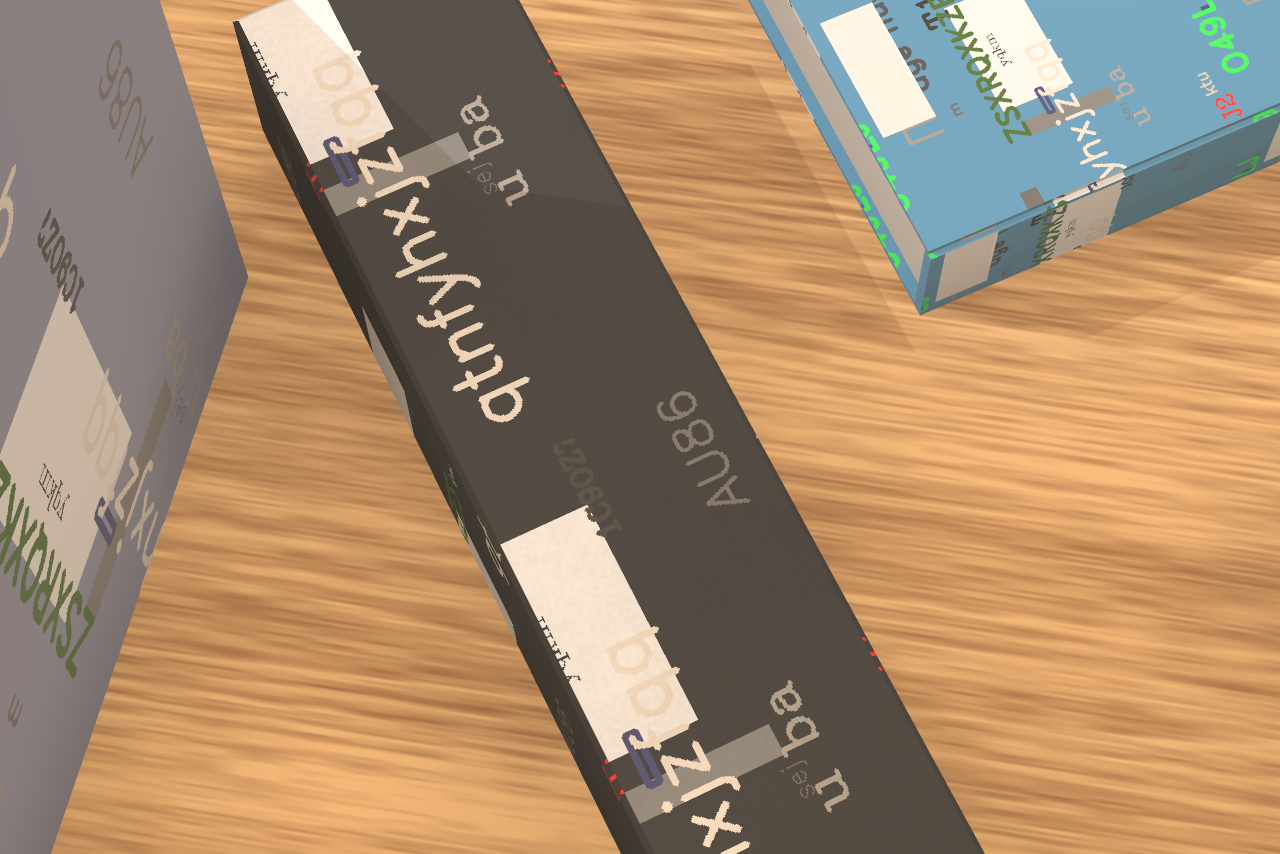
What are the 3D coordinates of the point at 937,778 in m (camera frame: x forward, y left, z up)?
(0.382, -0.040, -0.048)

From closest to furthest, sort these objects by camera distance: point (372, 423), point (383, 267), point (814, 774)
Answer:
1. point (814, 774)
2. point (383, 267)
3. point (372, 423)

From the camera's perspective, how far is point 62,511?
38.3cm

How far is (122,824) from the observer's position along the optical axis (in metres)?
0.418

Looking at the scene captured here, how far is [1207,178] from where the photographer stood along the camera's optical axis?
17.74 inches

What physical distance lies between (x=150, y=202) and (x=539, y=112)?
0.064 m

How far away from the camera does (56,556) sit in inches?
15.14

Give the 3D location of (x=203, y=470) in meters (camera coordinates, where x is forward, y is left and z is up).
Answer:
(0.440, 0.068, -0.007)

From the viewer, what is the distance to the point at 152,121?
382 millimetres

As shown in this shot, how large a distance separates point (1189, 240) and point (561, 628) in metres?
0.131

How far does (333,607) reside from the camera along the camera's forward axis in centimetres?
43.1

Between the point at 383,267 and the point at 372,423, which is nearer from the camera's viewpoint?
the point at 383,267

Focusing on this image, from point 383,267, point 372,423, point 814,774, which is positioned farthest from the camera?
point 372,423

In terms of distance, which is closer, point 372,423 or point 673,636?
point 673,636

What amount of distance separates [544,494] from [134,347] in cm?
6.2

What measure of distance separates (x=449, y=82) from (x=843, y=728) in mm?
116

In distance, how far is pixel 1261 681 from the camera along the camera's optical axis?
1.394ft

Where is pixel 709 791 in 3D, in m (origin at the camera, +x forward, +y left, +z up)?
(0.382, -0.009, -0.049)

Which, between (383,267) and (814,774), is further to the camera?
(383,267)

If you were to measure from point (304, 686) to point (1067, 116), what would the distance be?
14.7 centimetres

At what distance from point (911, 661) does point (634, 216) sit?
0.079 meters

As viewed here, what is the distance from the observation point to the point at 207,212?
419 mm

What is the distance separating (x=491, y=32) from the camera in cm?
42.7
